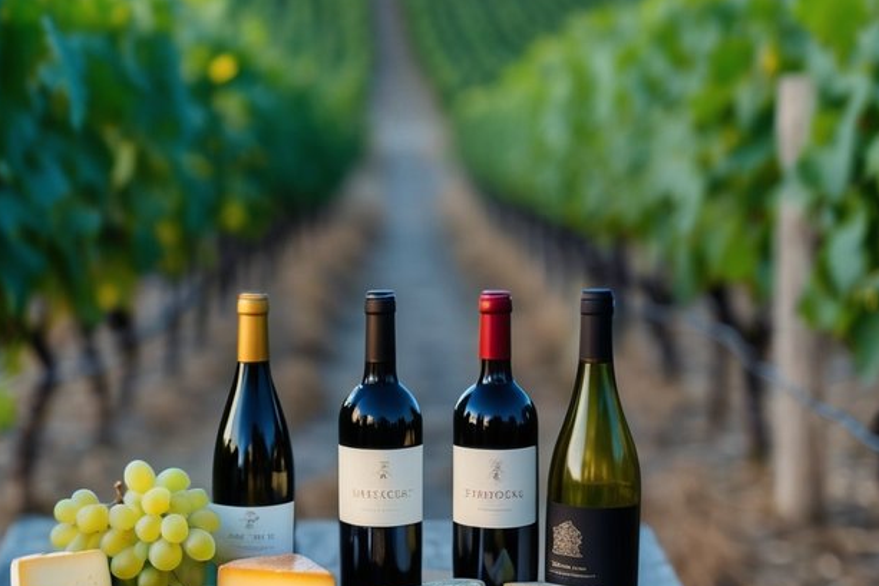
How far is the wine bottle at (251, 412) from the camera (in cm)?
193.0
